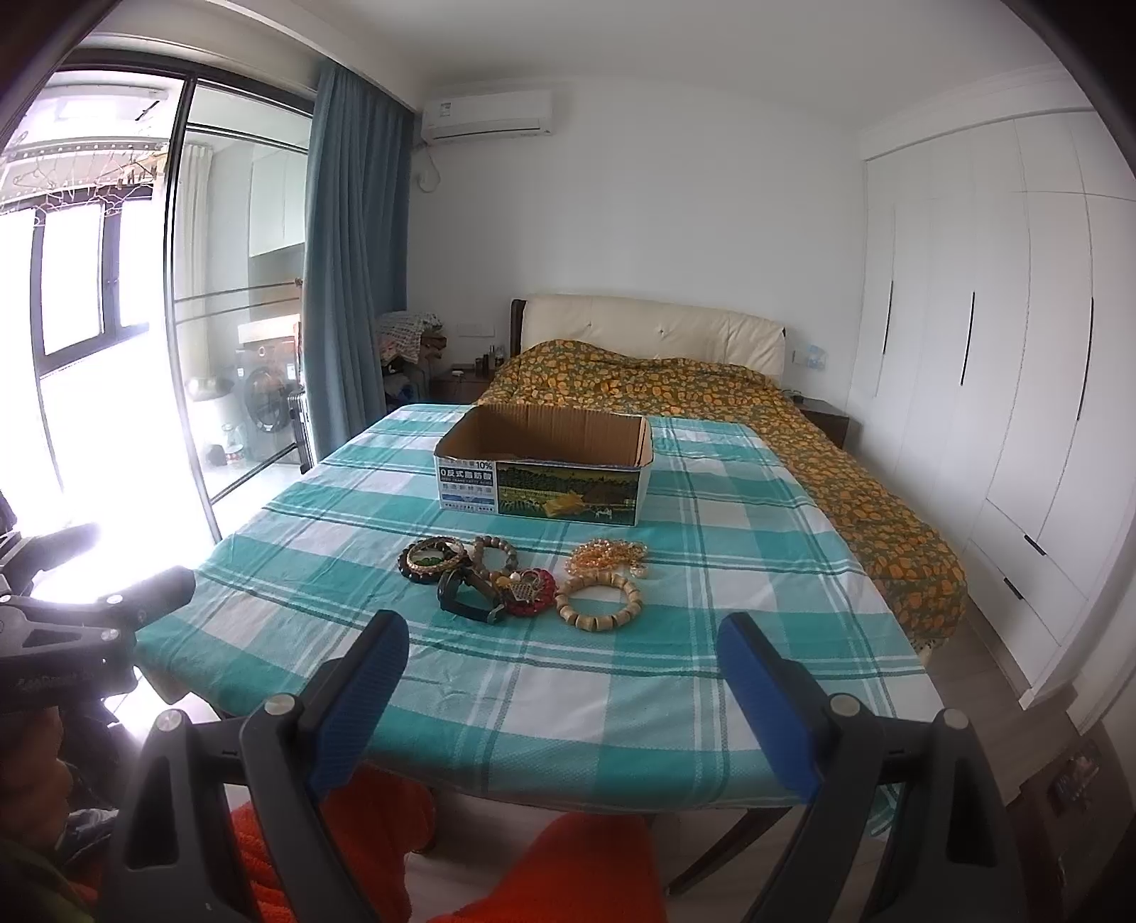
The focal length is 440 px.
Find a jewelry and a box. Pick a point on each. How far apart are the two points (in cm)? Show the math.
Jewelry: pixel (605, 578), depth ≈ 46.4 cm
Box: pixel (542, 444), depth ≈ 74.9 cm
Gap in the image plane ≈ 19.2 cm
Depth gap = 74.9 − 46.4 = 28.5 cm
Total distance = √(gap in the image plane² + depth gap²) = √(19.2² + 28.5²) = 34.4 cm
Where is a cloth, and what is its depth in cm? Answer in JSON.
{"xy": [538, 709], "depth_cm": 31.7}
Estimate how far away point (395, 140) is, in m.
1.974
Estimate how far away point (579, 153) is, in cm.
217.0
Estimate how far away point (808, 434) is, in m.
1.857
